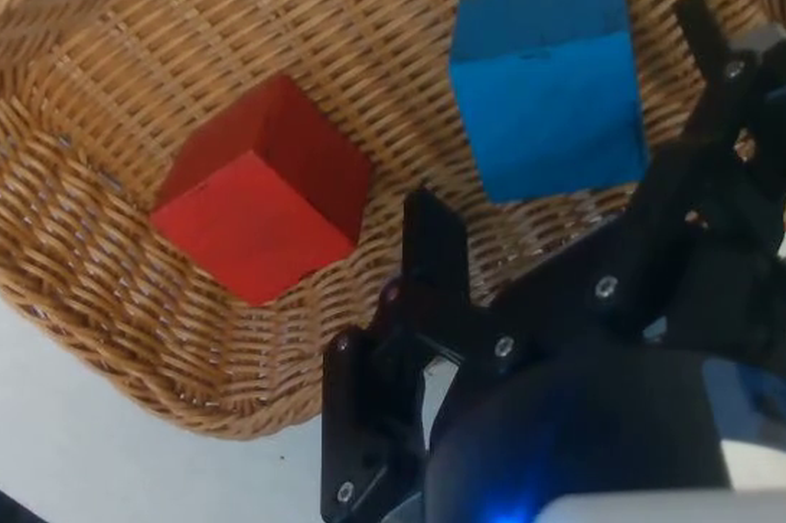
Give me the width of the red block located at (261, 199), please. Use cm. 6.5 cm
Distance from camera: which is greater, the blue block located at (541, 52) or the red block located at (261, 199)? the red block
How far from the blue block located at (541, 52) is the red block located at (261, 199), in cm? 9.9 cm
